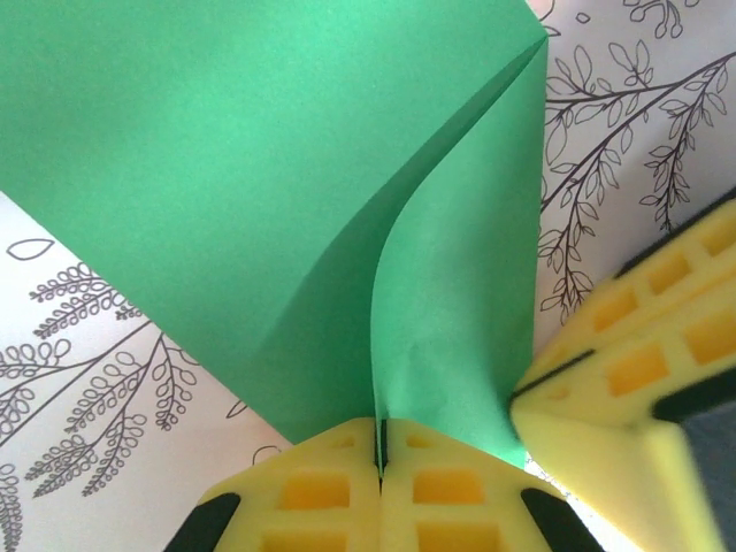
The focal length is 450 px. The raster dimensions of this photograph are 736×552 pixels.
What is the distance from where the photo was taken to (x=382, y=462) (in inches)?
2.82

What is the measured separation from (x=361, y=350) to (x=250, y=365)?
0.022m

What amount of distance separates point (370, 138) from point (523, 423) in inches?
2.53

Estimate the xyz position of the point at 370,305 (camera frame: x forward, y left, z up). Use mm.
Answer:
(90, 0, -6)

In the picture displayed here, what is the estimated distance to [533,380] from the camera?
9.3 cm

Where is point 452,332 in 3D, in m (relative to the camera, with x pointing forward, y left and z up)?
(0.093, -0.017, -0.012)

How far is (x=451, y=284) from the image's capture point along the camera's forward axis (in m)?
0.092

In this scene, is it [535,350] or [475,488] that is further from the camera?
[535,350]

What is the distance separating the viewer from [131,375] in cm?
8.3

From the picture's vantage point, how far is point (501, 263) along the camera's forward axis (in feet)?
0.310

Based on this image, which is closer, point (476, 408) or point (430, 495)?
point (430, 495)

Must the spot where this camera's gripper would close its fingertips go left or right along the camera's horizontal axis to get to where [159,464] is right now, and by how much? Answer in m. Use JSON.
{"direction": "left", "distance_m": 0.043}

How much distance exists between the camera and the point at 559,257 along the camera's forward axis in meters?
0.100

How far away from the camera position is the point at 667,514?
6.3cm

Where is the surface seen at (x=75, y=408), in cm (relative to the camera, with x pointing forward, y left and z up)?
(8.1, 5.4, -2.4)

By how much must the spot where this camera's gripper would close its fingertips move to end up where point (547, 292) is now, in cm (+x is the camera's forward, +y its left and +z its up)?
(0.7, -3.8, 3.1)

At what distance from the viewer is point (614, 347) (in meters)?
0.077

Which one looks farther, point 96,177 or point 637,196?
point 637,196

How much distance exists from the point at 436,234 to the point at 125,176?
0.192 feet

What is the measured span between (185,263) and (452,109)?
0.060 m

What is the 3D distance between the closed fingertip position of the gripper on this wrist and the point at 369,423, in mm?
10

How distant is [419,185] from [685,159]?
67 mm

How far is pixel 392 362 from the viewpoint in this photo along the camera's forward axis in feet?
0.301
